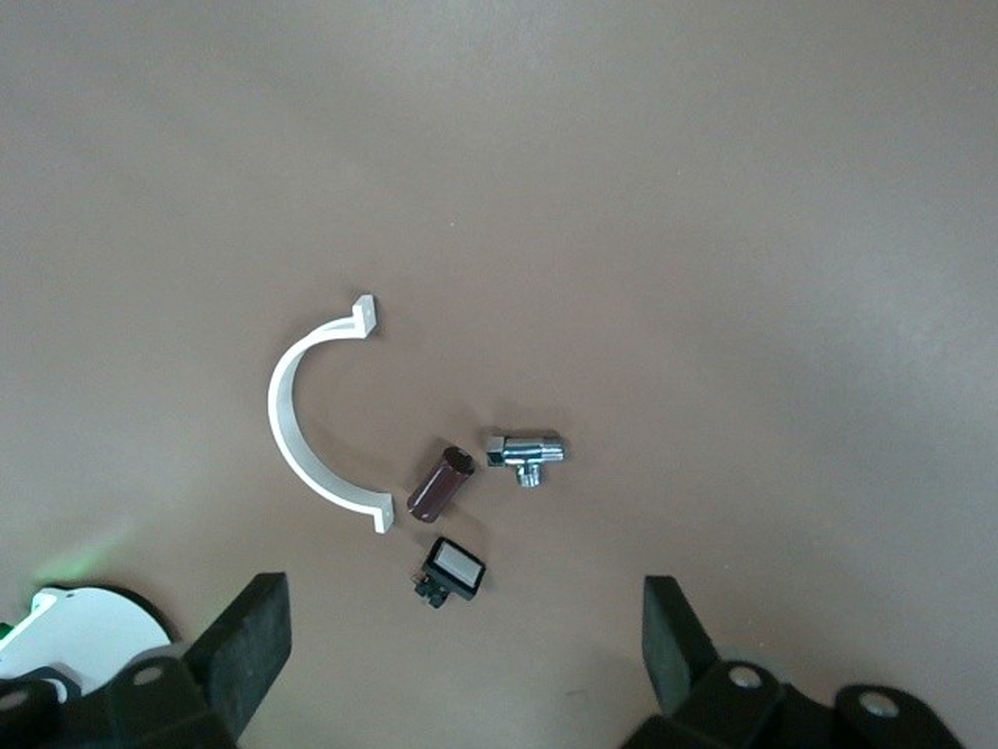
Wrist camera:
<question>Relative to my gripper, is the white curved clamp on the left or the right?
A) left
B) right</question>
<answer>A</answer>
<question>Tell me how much farther the gripper must advance to line up with the white curved clamp.
A) 34.0 cm
B) 47.9 cm</question>
<answer>A</answer>
